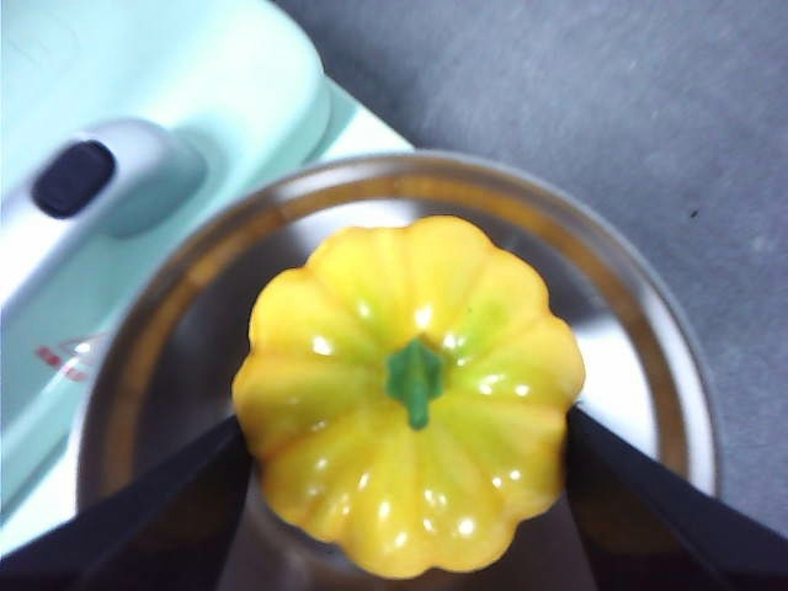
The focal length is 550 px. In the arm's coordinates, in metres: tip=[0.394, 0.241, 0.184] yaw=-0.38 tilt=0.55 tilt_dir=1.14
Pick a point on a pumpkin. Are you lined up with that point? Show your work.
Pumpkin: at (411, 394)
Spot straight below the gripper: (408, 427)
Offset right in the image ≈ -0.001 m
Offset up in the image ≈ 0.007 m
Image right, in the arm's axes = (cos(yaw), sin(yaw)) = (cos(-0.38), sin(-0.38)) = (0.929, -0.371)
Image up, in the arm's axes = (-sin(yaw), cos(yaw)) = (0.371, 0.929)
Move = offset right × image right + offset up × image up = -0.001 × (0.929, -0.371) + 0.007 × (0.371, 0.929) = (0.002, 0.007) m
Target = tip + move = (0.394, 0.241) + (0.002, 0.007) = (0.396, 0.248) m
Distance to move = √(0.002² + 0.007²) = 0.007 m
Lined up (within 0.02 m)? 0.007 < 0.02, so yes
